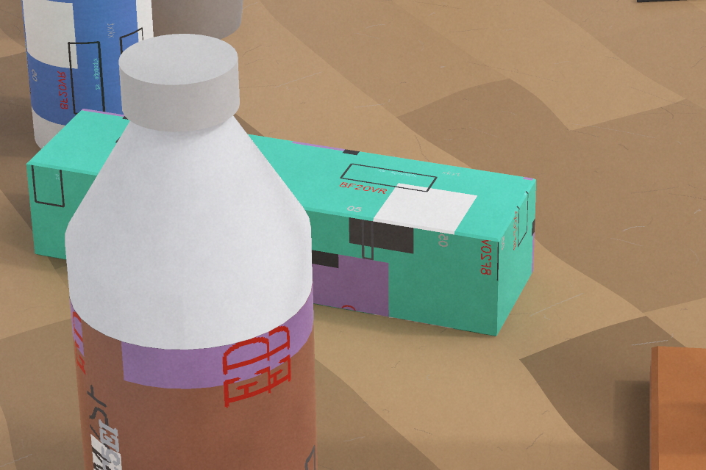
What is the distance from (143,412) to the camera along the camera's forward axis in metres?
0.578

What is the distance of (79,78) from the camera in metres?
0.847

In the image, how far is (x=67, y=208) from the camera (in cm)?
78.7

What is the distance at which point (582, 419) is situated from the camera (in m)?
0.709

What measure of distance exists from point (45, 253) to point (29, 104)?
126 mm

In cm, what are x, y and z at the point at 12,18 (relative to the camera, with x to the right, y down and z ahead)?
(-15.0, -9.6, 98.3)

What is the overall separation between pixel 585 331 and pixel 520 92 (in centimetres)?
18.3

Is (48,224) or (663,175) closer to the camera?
(48,224)

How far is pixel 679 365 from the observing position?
2.323ft

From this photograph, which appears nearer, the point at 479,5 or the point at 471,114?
the point at 471,114

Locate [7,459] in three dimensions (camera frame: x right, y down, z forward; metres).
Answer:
(-0.108, 0.070, 0.694)

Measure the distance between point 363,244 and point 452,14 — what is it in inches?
10.01

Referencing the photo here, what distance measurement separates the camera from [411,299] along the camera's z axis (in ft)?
2.479

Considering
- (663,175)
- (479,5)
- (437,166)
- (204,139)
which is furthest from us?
(479,5)

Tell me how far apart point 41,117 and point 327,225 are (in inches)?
6.48

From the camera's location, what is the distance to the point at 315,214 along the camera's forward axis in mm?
752

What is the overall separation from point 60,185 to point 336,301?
0.349 ft

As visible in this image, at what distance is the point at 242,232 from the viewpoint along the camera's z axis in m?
0.563

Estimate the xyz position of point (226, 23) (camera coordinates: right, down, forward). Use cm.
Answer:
(-5.5, -9.1, 95.9)

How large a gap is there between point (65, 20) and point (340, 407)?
209 mm

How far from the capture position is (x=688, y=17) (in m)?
0.975

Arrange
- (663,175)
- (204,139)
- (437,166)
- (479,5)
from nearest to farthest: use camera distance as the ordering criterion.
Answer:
(204,139) → (437,166) → (663,175) → (479,5)

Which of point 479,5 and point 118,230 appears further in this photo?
point 479,5
